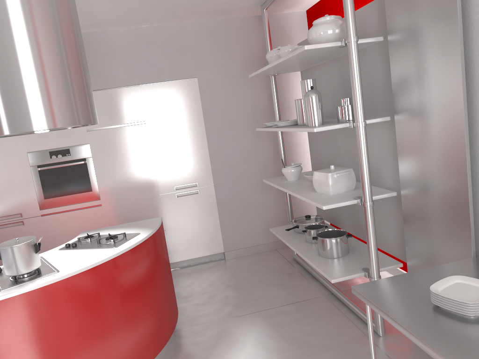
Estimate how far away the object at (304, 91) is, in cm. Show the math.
Endpoints: (301, 80), (306, 124)
True size ≈ 32.3 cm
Size in pixels = sqrt((306 - 301)^2 + (124 - 80)^2) = 44 px
Focal length ≈ 410 px
Distance = focal length * true size / size in pixels = 410 * 32.3 / 44 = 301.0 cm
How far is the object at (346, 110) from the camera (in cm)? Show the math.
Endpoints: (345, 97), (345, 122)
True size ≈ 16.4 cm
Size in pixels = 122 - 97 = 25 px
Distance = focal length * true size / size in pixels = 410 * 16.4 / 25 = 269.0 cm
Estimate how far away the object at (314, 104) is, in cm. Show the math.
Endpoints: (311, 86), (315, 126)
True size ≈ 28.2 cm
Size in pixels = sqrt((315 - 311)^2 + (126 - 86)^2) = 40 px
Distance = focal length * true size / size in pixels = 410 * 28.2 / 40 = 289.1 cm
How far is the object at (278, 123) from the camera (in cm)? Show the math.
Endpoints: (263, 124), (287, 122)
True size ≈ 23.0 cm
Size in pixels = sqrt((287 - 263)^2 + (124 - 122)^2) = 24 px
Distance = focal length * true size / size in pixels = 410 * 23.0 / 24 = 392.9 cm
